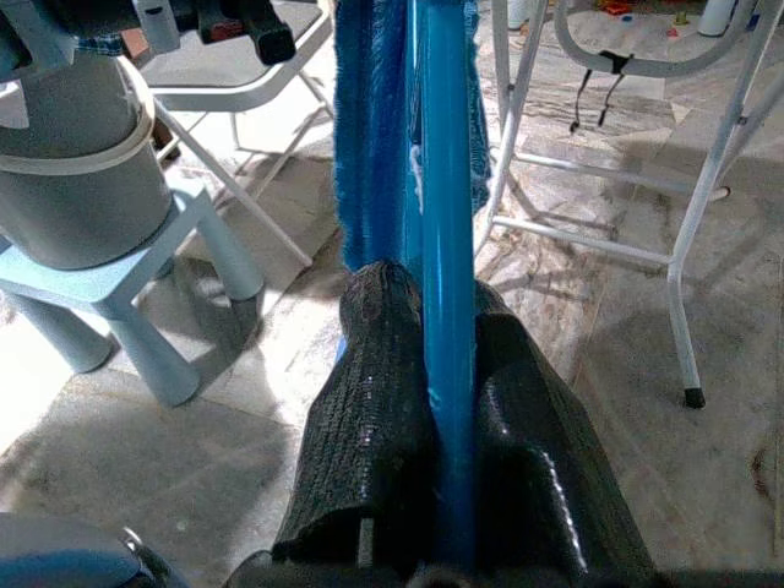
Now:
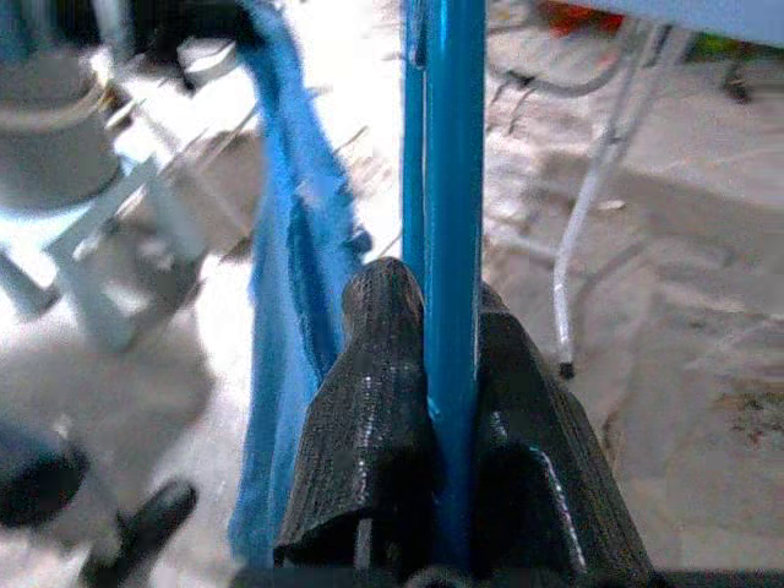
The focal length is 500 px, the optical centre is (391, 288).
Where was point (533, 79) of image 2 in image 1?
[631, 58]
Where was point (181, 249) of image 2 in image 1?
[240, 287]
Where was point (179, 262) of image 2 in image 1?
[238, 301]
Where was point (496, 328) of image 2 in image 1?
on the gripper
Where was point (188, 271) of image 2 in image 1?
[248, 310]
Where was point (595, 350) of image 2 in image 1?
[722, 371]
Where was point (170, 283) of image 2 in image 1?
[231, 325]
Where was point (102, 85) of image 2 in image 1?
[150, 118]
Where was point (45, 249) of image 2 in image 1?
[102, 299]
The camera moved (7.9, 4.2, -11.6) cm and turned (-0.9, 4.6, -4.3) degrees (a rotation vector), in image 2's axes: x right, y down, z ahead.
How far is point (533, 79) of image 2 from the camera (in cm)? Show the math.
In image 1: (631, 58)
Lens distortion: small
Corrected for the turn = (631, 58) rotated by (0.9, -4.6, 4.3) degrees = (601, 73)
Parallax in x = 601 - 533 = 68 px
Pixels from centre = 601 - 391 = 210 px
Depth = (focal length * move right - pixels from centre * move ahead) / parallax = (500 * 7.9 - 210 * (-11.6)) / 68 = (3950 - (-2436)) / 68 = 6386 / 68 = 93.9 cm
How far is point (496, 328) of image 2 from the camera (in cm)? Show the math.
In image 1: it moves with the camera, so can't triangulate
Depth by eye ≈ 7.1 cm
